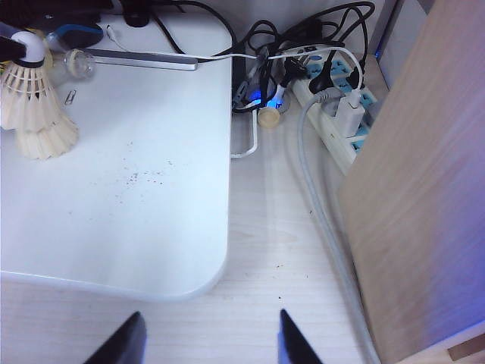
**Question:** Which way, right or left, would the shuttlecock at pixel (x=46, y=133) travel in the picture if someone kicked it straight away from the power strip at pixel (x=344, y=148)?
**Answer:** Left

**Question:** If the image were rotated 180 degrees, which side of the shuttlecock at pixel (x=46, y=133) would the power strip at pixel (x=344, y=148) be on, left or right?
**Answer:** Left

